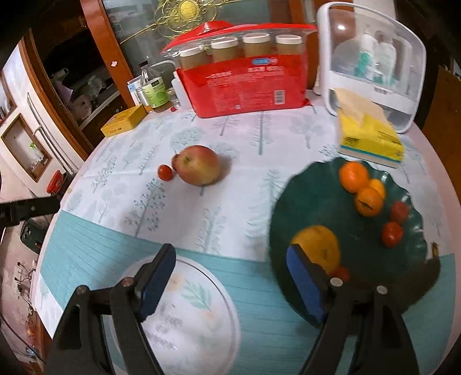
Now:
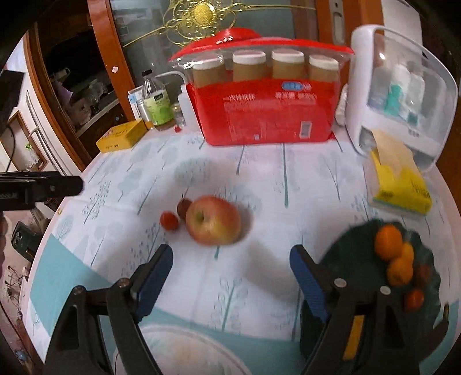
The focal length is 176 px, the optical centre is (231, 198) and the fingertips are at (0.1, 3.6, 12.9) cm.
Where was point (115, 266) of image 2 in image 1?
[120, 216]
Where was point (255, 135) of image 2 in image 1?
[236, 105]
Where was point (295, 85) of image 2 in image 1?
[264, 60]
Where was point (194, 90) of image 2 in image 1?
[183, 73]
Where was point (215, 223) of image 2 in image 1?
[198, 162]
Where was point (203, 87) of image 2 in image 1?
[189, 69]
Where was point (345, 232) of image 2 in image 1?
[308, 166]
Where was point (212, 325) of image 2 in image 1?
[195, 248]
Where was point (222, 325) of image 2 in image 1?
[204, 247]
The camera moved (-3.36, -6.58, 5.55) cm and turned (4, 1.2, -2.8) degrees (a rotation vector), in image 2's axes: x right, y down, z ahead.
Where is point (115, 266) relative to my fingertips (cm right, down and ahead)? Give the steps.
In image 1: (120, 216)
Lens distortion: too large to triangulate
Depth ≈ 22.6 cm
Right of the camera ≈ -18.8 cm
Down from the camera ≈ 11.0 cm
Offset = (right, down, depth) − fingertips = (-18.8, 11.0, 22.6) − (0.1, 3.6, 12.9) = (-18.9, 7.4, 9.7) cm
Would the fingertips close on that exact spot? no
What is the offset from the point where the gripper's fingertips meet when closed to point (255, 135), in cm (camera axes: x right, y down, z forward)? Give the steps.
In image 1: (236, 105)
Lens distortion: significant, but it mostly cancels in the depth
Corrected for the turn = (236, 105) rotated by (-4, -1.2, 2.8) degrees = (236, 120)
Parallax in x = 236 − 255 = -19 px
Pixels from centre = 236 − 231 = 5 px
Depth = (focal length × move right − pixels from centre × move ahead) / parallax = (176 × (-3.36) − 5 × 5.55) / (-19) = (-591.36 − 27.75) / (-19) = -619.11 / (-19) = 32.6 cm
Right of the camera ≈ 4.7 cm
Down from the camera ≈ -12.4 cm
Offset = (right, down, depth) − fingertips = (4.7, -12.4, 32.6) − (0.1, 3.6, 12.9) = (4.6, -16.0, 19.7) cm
Would the fingertips close on that exact spot? no
